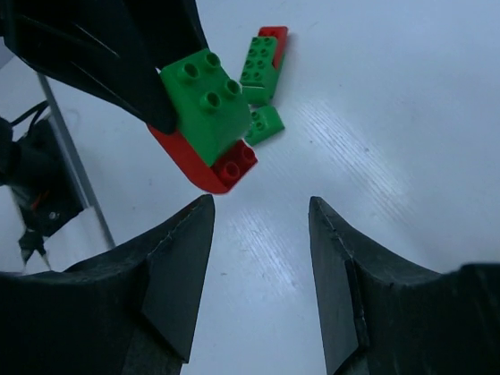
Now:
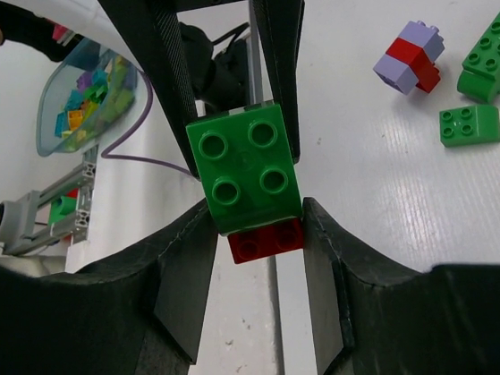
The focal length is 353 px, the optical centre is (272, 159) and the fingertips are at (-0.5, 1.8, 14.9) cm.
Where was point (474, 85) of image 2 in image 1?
[253, 94]
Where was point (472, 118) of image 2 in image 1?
[260, 117]
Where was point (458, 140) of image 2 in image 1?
[257, 135]
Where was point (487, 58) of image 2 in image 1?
[254, 72]
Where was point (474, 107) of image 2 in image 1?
[259, 110]
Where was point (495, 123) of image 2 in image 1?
[276, 116]
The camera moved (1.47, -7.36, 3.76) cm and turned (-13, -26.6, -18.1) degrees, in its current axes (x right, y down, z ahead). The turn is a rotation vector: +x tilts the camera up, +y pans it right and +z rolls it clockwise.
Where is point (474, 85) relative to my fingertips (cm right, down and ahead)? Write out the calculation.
In image 1: (253, 94)
Lens distortion: small
Without the rotation = (253, 94) rotated by (13, 26.6, 18.1) degrees = (470, 20)
Disparity in y = 20 - 85 = -65 px
Pixels from centre = 20 - 159 = -139 px
Depth = (focal length · move down - pixels from centre · move ahead) / disparity = (353 · (-7.36) - (-139) · 3.76) / (-65) = (-2598.08 - (-522.64)) / (-65) = -2075.44 / (-65) = 31.9 cm
Right of the camera ≈ 18.4 cm
Down from the camera ≈ -6.8 cm
Offset = (right, down, depth) - fingertips = (18.4, -6.8, 31.9) - (-0.5, 1.8, 14.9) = (18.9, -8.6, 17.0) cm
Between the fingers? no
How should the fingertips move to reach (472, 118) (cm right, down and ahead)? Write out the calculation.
In image 1: (260, 117)
Lens distortion: small
Without the rotation = (260, 117) rotated by (13, 26.6, 18.1) degrees = (468, 49)
Disparity in y = 49 - 118 = -69 px
Pixels from centre = 49 - 159 = -110 px
Depth = (focal length · move down - pixels from centre · move ahead) / disparity = (353 · (-7.36) - (-110) · 3.76) / (-69) = (-2598.08 - (-413.6)) / (-69) = -2184.48 / (-69) = 31.7 cm
Right of the camera ≈ 18.2 cm
Down from the camera ≈ -3.7 cm
Offset = (right, down, depth) - fingertips = (18.2, -3.7, 31.7) - (-0.5, 1.8, 14.9) = (18.7, -5.5, 16.8) cm
Between the fingers? no
